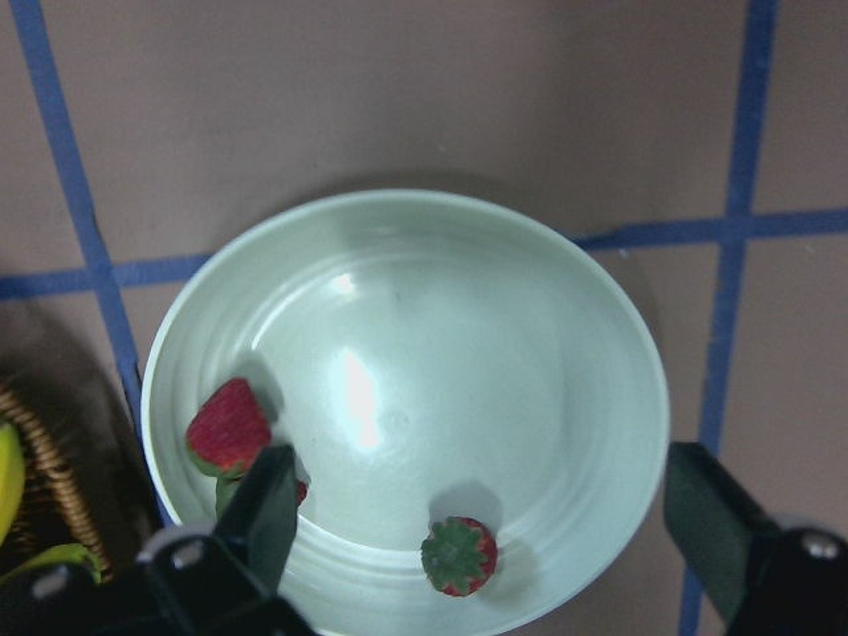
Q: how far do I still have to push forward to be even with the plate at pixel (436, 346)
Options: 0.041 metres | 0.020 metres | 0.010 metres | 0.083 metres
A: 0.083 metres
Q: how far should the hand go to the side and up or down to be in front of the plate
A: Left 0.013 metres and up 0.010 metres
